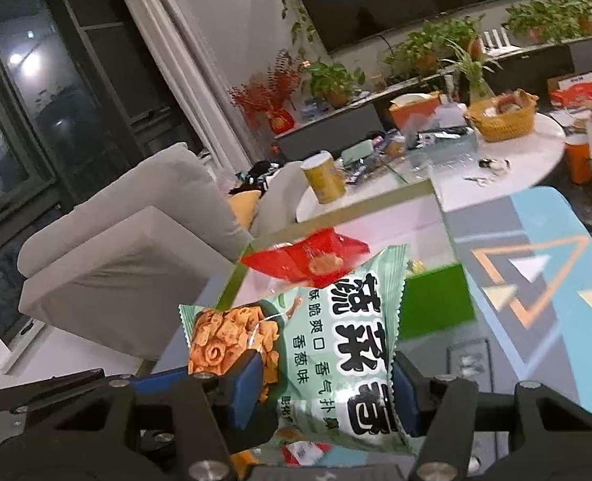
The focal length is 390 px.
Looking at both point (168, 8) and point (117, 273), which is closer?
point (117, 273)

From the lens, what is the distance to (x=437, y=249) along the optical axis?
0.444 m

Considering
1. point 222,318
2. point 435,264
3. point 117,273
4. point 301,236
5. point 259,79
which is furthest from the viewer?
point 259,79

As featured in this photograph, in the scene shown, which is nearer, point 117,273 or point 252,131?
point 117,273

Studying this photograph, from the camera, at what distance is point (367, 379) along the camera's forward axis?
0.121m

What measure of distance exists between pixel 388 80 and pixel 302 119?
0.624 metres

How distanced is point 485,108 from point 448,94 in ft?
0.867

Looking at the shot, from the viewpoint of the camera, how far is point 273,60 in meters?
2.422

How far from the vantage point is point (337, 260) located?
453 mm

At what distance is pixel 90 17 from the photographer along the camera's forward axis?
1769mm

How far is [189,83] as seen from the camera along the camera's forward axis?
88.04 inches

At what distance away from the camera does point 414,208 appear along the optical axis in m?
0.491

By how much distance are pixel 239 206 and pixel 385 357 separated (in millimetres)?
1157

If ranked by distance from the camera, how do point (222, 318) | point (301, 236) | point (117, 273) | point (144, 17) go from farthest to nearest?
point (144, 17) → point (117, 273) → point (301, 236) → point (222, 318)

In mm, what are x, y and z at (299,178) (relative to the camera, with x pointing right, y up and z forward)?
(9, 188, 1172)

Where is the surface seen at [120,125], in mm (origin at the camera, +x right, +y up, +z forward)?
(-935, 620, 1859)

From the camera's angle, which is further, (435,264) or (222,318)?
(435,264)

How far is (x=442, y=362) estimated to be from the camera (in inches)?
11.93

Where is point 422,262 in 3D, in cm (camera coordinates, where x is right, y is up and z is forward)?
(14.7, -2.4, 43.6)

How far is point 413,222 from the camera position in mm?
499

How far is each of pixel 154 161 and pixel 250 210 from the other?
540 millimetres

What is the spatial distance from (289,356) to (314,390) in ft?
0.054

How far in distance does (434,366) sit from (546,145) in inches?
28.04
